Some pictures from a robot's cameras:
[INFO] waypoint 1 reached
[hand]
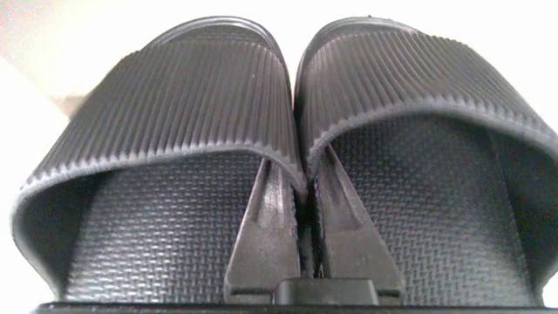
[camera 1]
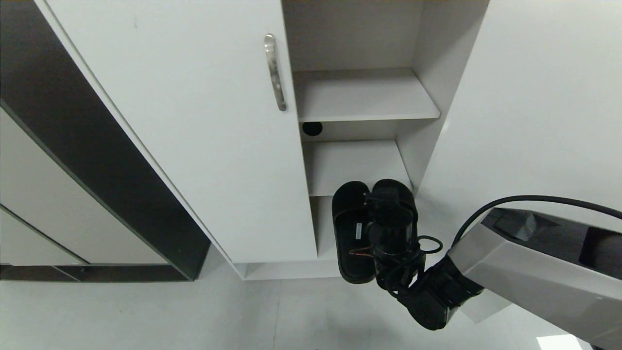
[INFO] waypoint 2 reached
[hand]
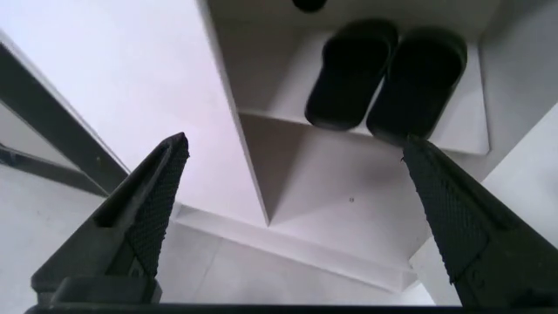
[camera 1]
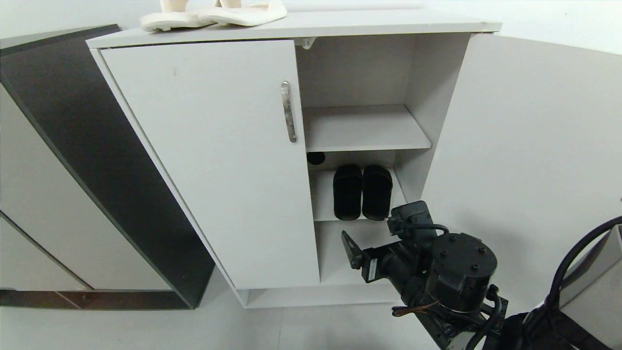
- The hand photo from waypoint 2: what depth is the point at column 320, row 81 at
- About 34.8 centimeters
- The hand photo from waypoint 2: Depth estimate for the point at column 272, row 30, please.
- About 43.3 centimeters
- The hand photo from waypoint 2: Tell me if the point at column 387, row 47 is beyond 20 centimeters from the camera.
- Yes
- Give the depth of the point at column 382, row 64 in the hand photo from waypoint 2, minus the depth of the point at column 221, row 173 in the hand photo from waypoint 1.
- 22.6 centimeters
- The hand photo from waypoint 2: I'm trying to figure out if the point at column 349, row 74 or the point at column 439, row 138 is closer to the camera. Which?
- The point at column 439, row 138
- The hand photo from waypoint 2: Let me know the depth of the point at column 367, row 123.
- About 31.4 centimeters
